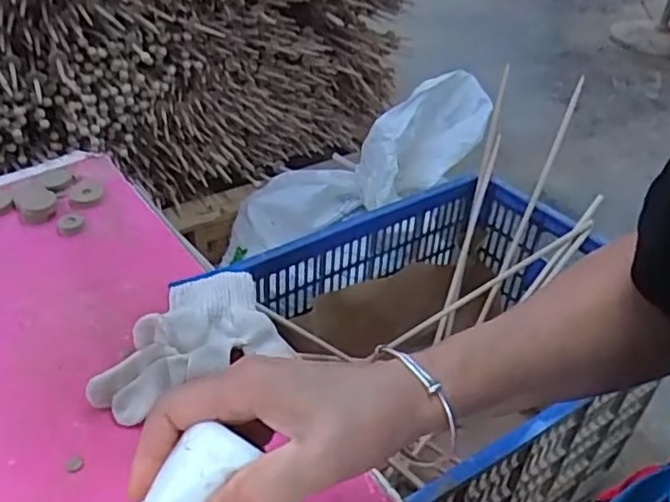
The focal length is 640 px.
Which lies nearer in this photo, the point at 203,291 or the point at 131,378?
the point at 131,378

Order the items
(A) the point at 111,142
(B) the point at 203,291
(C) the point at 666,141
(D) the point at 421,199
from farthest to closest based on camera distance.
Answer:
(C) the point at 666,141, (A) the point at 111,142, (D) the point at 421,199, (B) the point at 203,291

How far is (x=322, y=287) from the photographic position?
1.10 metres

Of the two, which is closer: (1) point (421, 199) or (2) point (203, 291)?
(2) point (203, 291)

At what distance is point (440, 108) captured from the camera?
136.6 centimetres

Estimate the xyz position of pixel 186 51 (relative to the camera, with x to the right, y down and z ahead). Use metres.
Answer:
(-0.335, -0.450, 1.419)

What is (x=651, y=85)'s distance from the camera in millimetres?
2357

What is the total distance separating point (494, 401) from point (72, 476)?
0.28m

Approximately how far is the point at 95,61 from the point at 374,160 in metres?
0.61

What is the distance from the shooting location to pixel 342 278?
1.12m

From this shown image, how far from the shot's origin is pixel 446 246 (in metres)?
1.23

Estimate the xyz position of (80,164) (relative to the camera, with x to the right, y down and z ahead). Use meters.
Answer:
(-0.283, -0.097, 0.694)

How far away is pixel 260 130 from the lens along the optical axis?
157.5cm

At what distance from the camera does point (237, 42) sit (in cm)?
146.4

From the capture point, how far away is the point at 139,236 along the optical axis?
0.61 meters

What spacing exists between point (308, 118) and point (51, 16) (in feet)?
2.18

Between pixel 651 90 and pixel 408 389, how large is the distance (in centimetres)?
239.1

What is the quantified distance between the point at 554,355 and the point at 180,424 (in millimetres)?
202

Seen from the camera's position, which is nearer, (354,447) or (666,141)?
(354,447)

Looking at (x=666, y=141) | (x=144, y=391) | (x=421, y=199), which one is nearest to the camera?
(x=144, y=391)

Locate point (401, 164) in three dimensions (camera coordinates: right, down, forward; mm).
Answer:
(138, -180, 1330)

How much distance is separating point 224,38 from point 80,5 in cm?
32.2

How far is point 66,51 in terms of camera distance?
125.9 cm
